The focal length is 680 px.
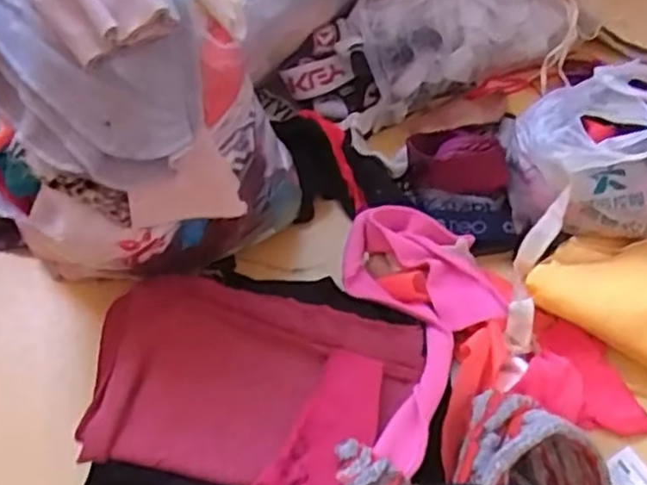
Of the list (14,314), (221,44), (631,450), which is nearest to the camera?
(221,44)

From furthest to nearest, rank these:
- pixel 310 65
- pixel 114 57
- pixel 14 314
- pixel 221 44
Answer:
pixel 310 65, pixel 14 314, pixel 221 44, pixel 114 57

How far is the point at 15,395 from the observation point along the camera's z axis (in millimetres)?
651

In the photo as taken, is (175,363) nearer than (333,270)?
Yes

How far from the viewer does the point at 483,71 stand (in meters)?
0.866

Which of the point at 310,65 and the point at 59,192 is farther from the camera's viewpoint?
the point at 310,65

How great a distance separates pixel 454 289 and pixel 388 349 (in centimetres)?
9.6

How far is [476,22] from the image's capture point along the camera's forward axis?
839mm

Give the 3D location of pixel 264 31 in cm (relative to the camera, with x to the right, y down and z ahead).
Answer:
(-6.7, -23.8, 76.9)

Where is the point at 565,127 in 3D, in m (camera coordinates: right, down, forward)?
(0.225, -0.107, 0.640)

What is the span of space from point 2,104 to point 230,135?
0.583 feet

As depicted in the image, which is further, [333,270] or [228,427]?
[333,270]

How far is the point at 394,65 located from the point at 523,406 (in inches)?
16.82

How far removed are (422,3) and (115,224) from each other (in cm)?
47.9

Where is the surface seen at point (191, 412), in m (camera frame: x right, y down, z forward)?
(-0.105, 0.136, 0.542)

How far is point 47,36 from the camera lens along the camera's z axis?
0.484 m

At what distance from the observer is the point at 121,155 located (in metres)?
0.490

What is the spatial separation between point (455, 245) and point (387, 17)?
0.297 meters

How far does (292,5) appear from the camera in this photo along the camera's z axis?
2.664ft

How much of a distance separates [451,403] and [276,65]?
1.595ft

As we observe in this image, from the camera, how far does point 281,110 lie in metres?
0.887

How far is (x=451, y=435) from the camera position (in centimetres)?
55.0

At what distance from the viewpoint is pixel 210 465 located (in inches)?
20.65
